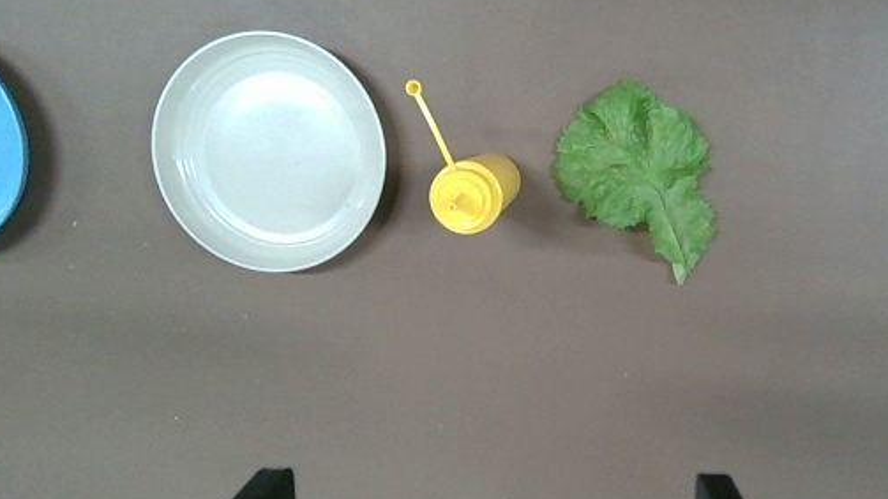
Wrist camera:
<question>If the yellow squeeze bottle located at x=472, y=193 were shoved straight away from the green lettuce leaf, which way would it slide in the camera's view, right or left?
[A] left
[B] right</question>
<answer>A</answer>
<question>If someone named the wrong side of the yellow squeeze bottle located at x=472, y=193 for the green lettuce leaf from the camera's view, which side would the error say: left or right?
[A] right
[B] left</question>
<answer>B</answer>
<question>Sliding the camera sideways to centre the beige plate located at x=267, y=152, which way should it move, right or left?
[A] left
[B] right</question>
<answer>A</answer>
